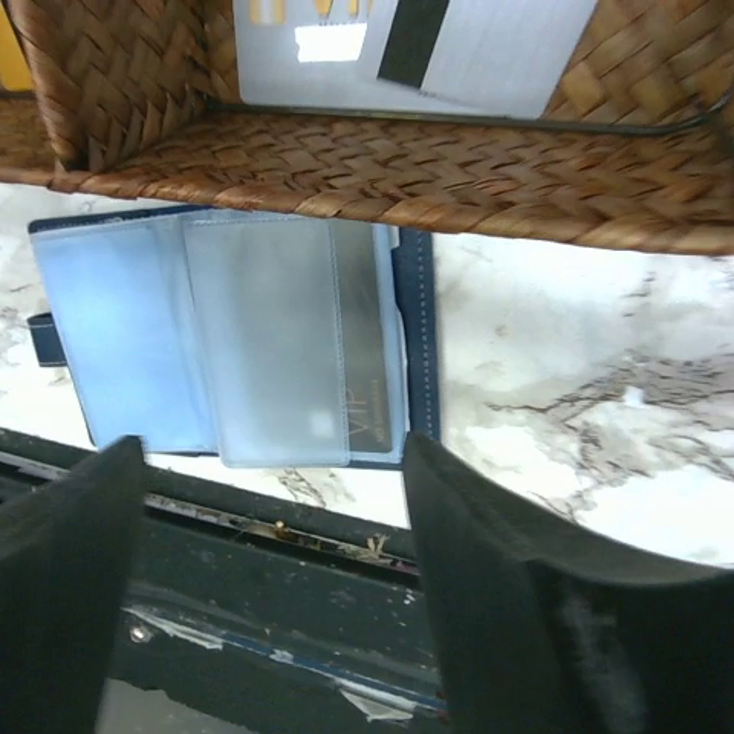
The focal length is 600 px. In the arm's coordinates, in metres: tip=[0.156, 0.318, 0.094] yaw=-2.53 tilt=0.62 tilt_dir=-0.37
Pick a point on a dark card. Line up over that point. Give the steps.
Dark card: at (363, 344)
Going straight down, the gripper lands at: (355, 357)
Offset right in the picture ≈ 0.003 m
Offset up in the picture ≈ 0.005 m
Picture right, in the arm's axes = (cos(yaw), sin(yaw)) = (cos(-2.53), sin(-2.53)) = (-0.819, -0.574)
Picture up, in the arm's axes = (-sin(yaw), cos(yaw)) = (0.574, -0.819)
Move = offset right × picture right + offset up × picture up = 0.003 × (-0.819, -0.574) + 0.005 × (0.574, -0.819) = (0.000, -0.006) m
New position = tip + move = (0.156, 0.318) + (0.000, -0.006) = (0.156, 0.312) m
Distance to move = √(0.000² + (-0.006)²) = 0.006 m
Lined up already (within 0.02 m)? 0.006 < 0.02, so yes
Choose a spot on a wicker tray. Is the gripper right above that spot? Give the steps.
Wicker tray: at (652, 153)
Going straight down, the gripper lands at: (355, 357)
Offset right in the picture ≈ 0.078 m
Offset up in the picture ≈ 0.069 m
Picture right, in the arm's axes = (cos(yaw), sin(yaw)) = (cos(-2.53), sin(-2.53)) = (-0.819, -0.574)
Picture up, in the arm's axes = (-sin(yaw), cos(yaw)) = (0.574, -0.819)
Move = offset right × picture right + offset up × picture up = 0.078 × (-0.819, -0.574) + 0.069 × (0.574, -0.819) = (-0.024, -0.101) m
New position = tip + move = (0.156, 0.318) + (-0.024, -0.101) = (0.132, 0.217) m
Distance to move = √((-0.024)² + (-0.101)²) = 0.104 m
Lined up (within 0.02 m)? 0.104 ≥ 0.02, so no
